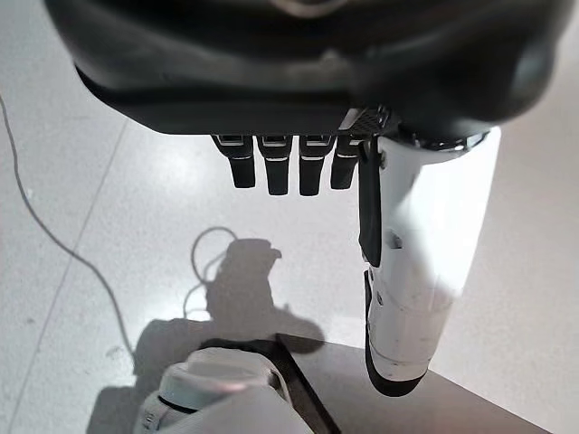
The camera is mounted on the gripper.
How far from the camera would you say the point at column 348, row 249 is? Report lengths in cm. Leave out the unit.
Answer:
65.6
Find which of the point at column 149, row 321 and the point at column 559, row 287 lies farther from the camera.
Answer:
point at column 559, row 287
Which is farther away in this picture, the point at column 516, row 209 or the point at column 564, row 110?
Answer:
point at column 564, row 110
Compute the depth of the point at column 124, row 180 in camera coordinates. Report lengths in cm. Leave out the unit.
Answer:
59.4
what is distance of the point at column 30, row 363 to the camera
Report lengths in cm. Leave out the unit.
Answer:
46.6
